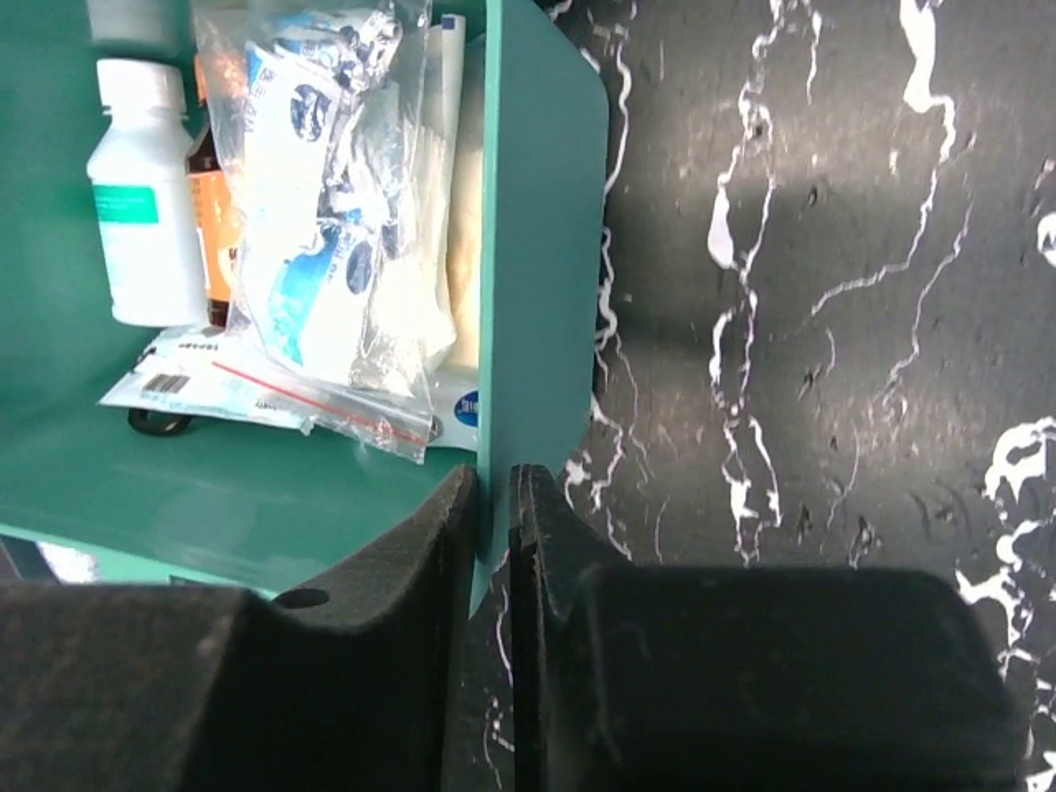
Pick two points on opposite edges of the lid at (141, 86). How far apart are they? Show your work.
Actual span ≈ 1.6 cm
Endpoints: (140, 107), (143, 61)
Apparent span = √((143 - 140)² + (107 - 61)²) = 46 px
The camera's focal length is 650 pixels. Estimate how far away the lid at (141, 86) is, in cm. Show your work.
Depth = focal length · actual span / apparent span = 650 · 1.6 / 46 = 22.6 cm
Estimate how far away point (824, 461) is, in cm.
23.6
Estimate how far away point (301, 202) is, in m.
0.172
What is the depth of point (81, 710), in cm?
2.9
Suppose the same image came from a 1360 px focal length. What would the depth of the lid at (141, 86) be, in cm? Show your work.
Depth = focal length · actual span / apparent span = 1360 · 1.6 / 46 = 47.3 cm
